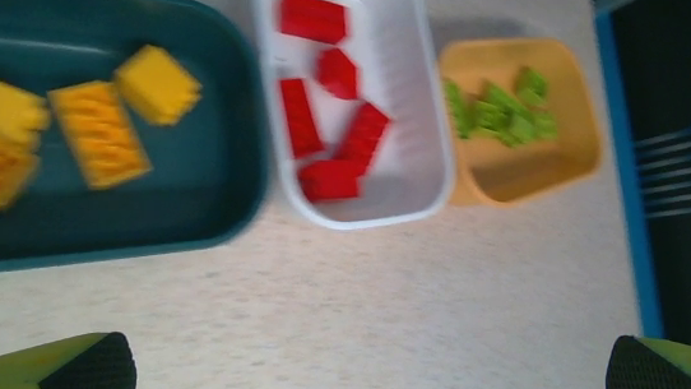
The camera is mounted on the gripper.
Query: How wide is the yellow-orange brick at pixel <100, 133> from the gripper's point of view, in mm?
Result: 39 mm.
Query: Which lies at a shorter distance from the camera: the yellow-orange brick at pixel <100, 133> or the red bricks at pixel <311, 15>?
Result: The yellow-orange brick.
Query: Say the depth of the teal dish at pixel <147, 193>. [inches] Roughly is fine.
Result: 14 in.
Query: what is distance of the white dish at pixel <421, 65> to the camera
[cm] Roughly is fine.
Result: 45 cm.
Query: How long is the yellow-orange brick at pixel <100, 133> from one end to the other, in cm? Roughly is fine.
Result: 7 cm.
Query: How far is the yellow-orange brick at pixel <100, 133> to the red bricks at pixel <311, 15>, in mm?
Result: 204 mm.
